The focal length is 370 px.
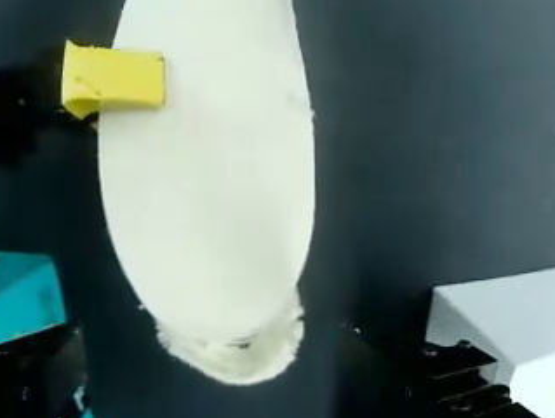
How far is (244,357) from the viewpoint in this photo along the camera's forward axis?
7.11 inches

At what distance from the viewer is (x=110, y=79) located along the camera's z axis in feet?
0.381

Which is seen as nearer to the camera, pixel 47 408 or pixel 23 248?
pixel 47 408

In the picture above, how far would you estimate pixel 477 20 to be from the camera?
0.931 ft

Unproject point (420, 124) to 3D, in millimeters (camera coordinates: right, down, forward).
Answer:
(126, -71, 298)

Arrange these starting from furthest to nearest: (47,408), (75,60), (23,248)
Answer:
(23,248)
(75,60)
(47,408)

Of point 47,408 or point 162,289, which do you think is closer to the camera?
point 47,408

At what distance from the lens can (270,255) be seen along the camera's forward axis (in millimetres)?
134

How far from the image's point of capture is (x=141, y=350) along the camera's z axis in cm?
32.2

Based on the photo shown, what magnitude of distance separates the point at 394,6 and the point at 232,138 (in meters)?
0.244

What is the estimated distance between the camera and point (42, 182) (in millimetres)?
288

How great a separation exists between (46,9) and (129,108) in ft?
0.840

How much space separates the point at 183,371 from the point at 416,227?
0.845 ft

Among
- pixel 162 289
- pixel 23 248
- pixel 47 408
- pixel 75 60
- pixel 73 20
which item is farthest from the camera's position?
pixel 23 248

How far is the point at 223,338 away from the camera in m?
0.132

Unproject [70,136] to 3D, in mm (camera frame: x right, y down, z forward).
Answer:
(-181, -64, 283)

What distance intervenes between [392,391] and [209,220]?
0.280 ft

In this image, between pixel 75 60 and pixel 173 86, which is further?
pixel 173 86

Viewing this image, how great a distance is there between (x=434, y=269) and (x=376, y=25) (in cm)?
22.2

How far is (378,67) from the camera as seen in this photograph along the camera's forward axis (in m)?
0.288

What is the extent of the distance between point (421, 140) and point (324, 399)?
267 mm

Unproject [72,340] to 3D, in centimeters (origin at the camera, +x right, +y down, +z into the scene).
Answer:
(-5.4, 3.6, 8.4)

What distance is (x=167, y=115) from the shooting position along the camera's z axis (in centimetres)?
13.1
